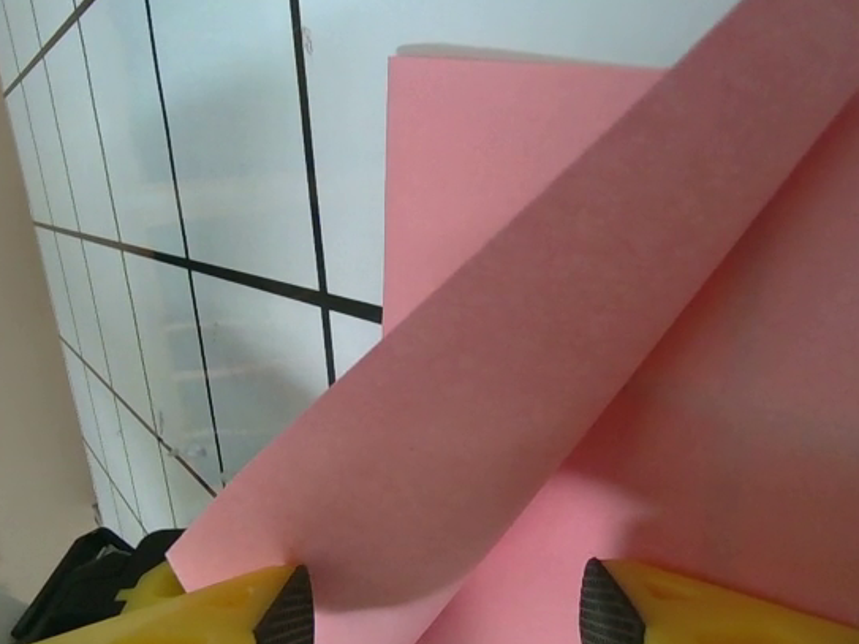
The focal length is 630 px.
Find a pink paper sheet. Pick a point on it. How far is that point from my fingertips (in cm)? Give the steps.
Where the fingertips would meet: at (448, 594), depth ≈ 9.3 cm
Pink paper sheet: at (394, 484), depth ≈ 8.6 cm
Forward = object depth - fingertip depth = 8.6 - 9.3 = -0.7 cm
Right of the fingertips ≈ -0.8 cm
Down from the fingertips ≈ -1.8 cm
Straight-line distance = sqrt(forward^2 + right^2 + down^2) = sqrt((-0.7)^2 + (-0.8)^2 + (-1.8)^2) = 2.1 cm
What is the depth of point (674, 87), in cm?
6.2
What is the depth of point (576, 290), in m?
0.071
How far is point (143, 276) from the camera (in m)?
0.280
